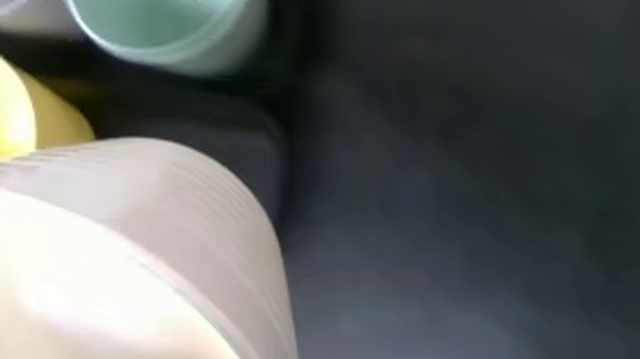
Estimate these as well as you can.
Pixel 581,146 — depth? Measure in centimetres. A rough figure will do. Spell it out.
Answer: thirty-four centimetres
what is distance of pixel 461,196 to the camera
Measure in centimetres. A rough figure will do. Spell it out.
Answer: thirty-five centimetres
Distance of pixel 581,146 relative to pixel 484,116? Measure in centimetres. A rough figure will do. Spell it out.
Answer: four centimetres
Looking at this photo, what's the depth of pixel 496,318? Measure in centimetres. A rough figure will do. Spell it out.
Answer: thirty-four centimetres
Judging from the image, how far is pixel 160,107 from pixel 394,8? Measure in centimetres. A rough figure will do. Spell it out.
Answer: twelve centimetres
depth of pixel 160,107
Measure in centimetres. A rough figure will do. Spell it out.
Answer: thirty-seven centimetres
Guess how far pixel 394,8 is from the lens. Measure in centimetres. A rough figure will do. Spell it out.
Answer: thirty-five centimetres
